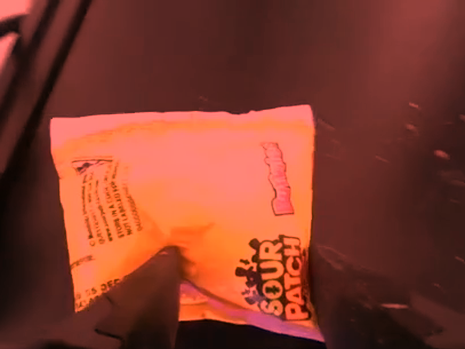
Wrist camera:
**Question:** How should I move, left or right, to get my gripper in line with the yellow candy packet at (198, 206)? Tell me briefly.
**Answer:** left

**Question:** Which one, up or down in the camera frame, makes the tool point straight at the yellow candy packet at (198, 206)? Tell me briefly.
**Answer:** Should be up.

